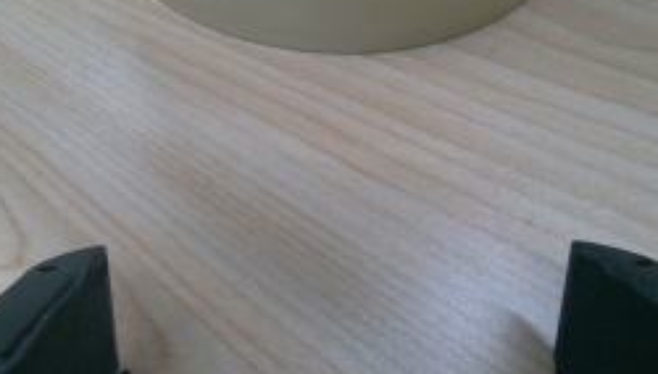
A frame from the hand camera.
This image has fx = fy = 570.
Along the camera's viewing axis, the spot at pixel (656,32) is 15.5 centimetres out.
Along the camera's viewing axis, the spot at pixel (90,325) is 7.7 centimetres out.
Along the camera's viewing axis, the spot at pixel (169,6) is 14.9 centimetres out.
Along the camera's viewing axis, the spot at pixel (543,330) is 10.7 centimetres out.
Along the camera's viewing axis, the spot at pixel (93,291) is 7.9 centimetres out.
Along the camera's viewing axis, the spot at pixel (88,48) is 14.0 centimetres out.
